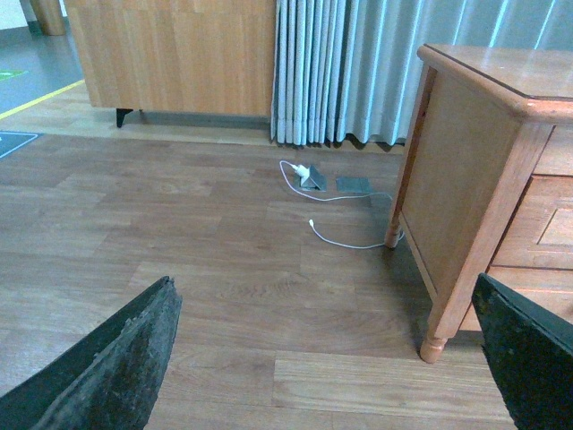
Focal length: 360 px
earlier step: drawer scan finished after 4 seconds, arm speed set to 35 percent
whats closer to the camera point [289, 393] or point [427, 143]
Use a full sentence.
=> Comparing point [289, 393] with point [427, 143], the nearer to the camera is point [289, 393].
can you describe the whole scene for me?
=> the view looks across a brownish wood-look floor toward a light wooden panel and a pale blue curtain at the back. a reddish-brown wooden piece with drawers stands on the right, and a white cable trails over the floor beside it. two dark gripper fingers poke in from the lower left and lower right.
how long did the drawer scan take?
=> 4 seconds
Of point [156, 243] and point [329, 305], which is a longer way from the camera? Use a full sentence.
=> As for point [156, 243] and point [329, 305], the farther away is point [156, 243].
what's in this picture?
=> it shows a room with a wood-look floor, a wooden piece of furniture with drawers on the right, a white cable on the floor and dark gripper fingers at the bottom corners.
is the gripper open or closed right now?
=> it's open, with the two fingers wide apart.
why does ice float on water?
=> ice is less dense than liquid water, so it floats.
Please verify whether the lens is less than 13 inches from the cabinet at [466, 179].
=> No
